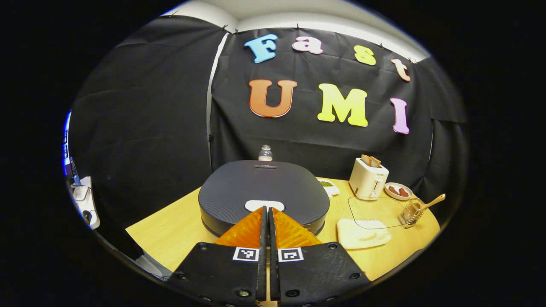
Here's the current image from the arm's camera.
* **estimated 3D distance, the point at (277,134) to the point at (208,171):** 24 in
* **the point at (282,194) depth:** 8 in
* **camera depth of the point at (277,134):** 34 in
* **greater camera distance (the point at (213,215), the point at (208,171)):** The point at (208,171)
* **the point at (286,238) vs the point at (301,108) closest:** The point at (286,238)
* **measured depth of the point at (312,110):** 31 in
